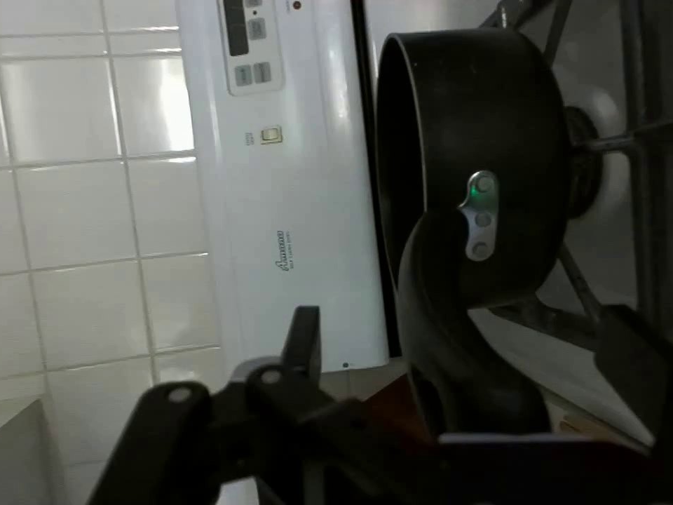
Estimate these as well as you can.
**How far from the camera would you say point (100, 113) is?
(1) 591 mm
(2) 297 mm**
1

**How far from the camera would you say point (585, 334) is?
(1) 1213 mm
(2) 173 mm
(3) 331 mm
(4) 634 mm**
3

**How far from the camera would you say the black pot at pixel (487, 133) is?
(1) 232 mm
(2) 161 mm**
1

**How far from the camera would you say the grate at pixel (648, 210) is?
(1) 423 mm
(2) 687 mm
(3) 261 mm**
3

